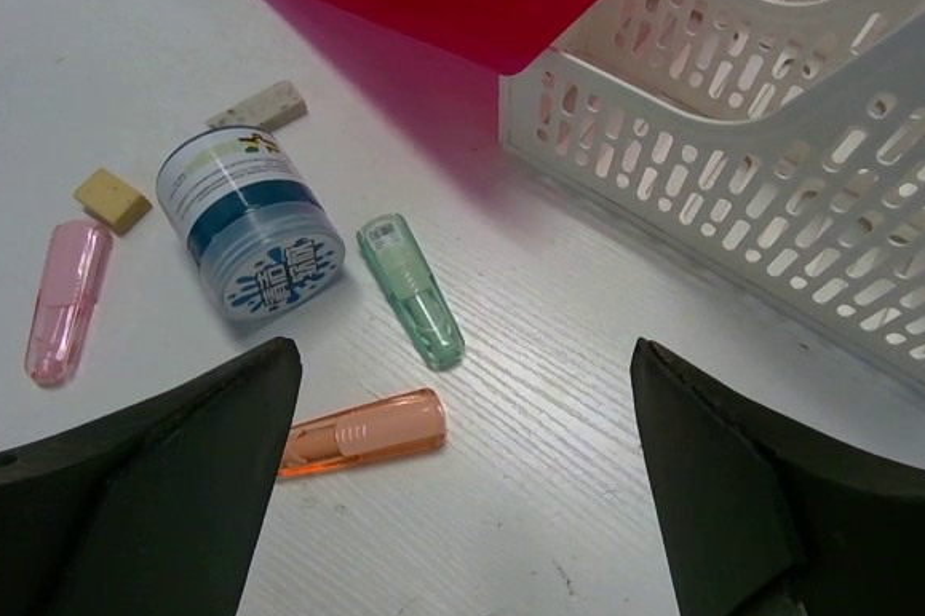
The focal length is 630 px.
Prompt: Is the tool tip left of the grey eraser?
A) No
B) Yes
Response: A

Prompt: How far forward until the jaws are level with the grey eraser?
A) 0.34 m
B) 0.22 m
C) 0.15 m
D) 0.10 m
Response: B

